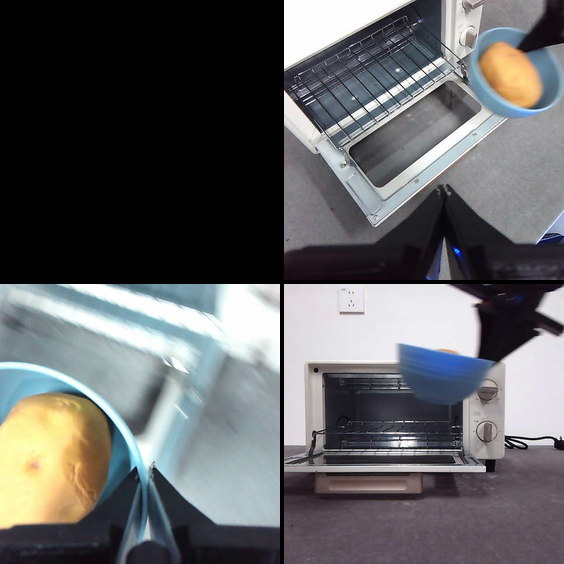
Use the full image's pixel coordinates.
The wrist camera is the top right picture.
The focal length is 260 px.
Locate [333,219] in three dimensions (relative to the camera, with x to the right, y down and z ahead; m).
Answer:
(-0.138, 0.123, 0.422)

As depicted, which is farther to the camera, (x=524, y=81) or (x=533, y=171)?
(x=533, y=171)

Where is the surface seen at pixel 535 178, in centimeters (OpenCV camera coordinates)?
(18.5, 6.4, 42.7)

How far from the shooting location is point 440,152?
1.371ft

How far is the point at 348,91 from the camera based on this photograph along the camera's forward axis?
50.5 centimetres

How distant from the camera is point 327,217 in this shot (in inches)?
16.71

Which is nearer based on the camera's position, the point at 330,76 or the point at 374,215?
the point at 374,215

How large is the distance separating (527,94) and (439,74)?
228 millimetres

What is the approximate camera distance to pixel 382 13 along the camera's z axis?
0.330 metres

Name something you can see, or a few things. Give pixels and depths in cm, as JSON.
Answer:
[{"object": "tan-orange potato", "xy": [509, 74], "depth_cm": 30.9}, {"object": "bowl", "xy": [548, 69], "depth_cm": 34.5}]

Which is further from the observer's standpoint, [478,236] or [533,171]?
[533,171]

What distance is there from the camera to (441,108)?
0.506 m

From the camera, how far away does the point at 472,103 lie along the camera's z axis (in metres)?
0.507

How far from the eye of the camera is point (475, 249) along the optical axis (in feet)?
0.198

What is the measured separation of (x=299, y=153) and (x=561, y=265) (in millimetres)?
494

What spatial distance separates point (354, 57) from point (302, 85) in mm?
109

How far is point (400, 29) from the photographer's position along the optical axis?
0.553m

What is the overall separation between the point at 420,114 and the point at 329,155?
174mm
